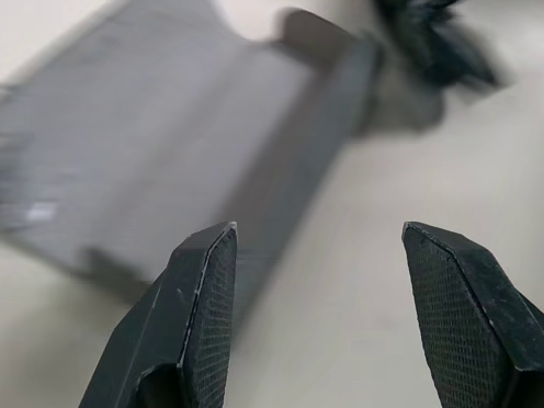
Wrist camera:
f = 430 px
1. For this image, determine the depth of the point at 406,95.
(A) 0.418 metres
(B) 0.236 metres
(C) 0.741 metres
(B) 0.236 metres
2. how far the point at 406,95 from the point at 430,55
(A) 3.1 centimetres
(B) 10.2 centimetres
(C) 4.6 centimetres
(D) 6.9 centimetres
(A) 3.1 centimetres
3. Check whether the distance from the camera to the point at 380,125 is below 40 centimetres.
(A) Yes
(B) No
(A) Yes
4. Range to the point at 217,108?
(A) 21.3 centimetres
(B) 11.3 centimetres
(A) 21.3 centimetres
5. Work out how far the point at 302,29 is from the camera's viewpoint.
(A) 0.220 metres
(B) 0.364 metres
(A) 0.220 metres
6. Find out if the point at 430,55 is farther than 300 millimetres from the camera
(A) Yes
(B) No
(B) No
